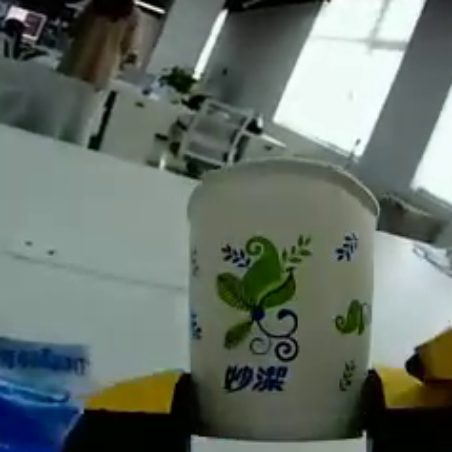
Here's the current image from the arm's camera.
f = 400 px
Which side of the image would the thin white strip move toward on its way to the white paper cup, the left or the right?
Right
If the robot picked up the thin white strip and carried it to the white paper cup, would that object end up farther from the camera or closer to it than where it started?
Closer
Given a 0.03 m finger opening, is the white paper cup too wide? (Y/N)
Y
